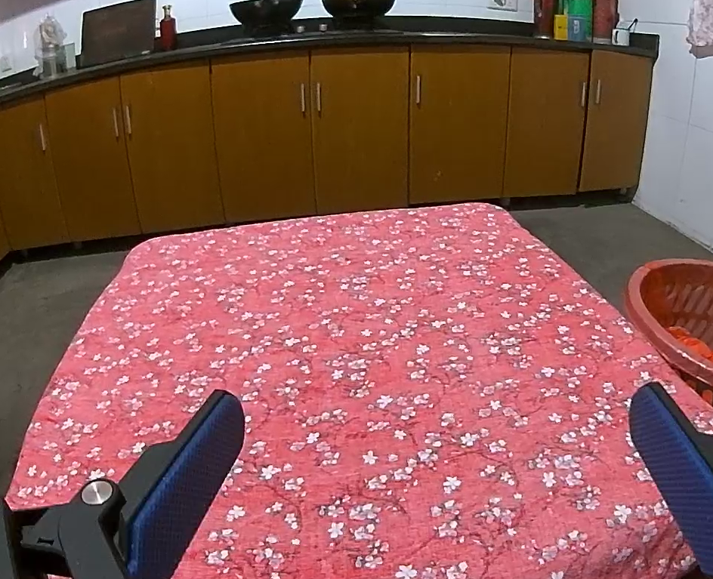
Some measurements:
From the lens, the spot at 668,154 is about 1.646 meters away.
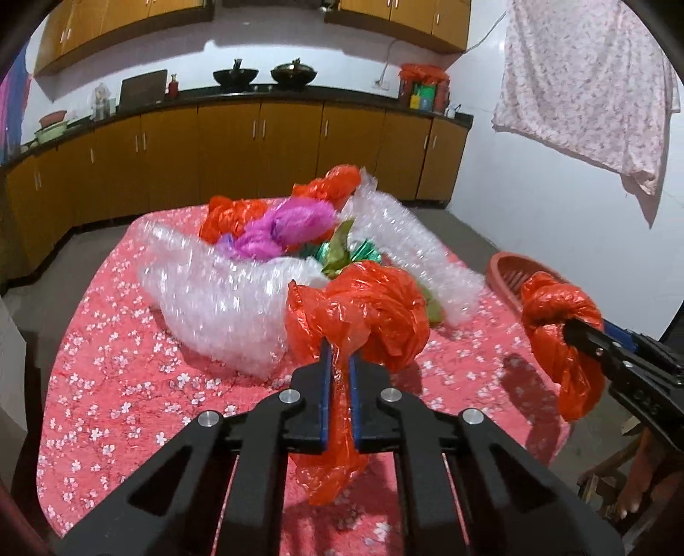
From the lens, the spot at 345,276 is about 0.156 meters away.
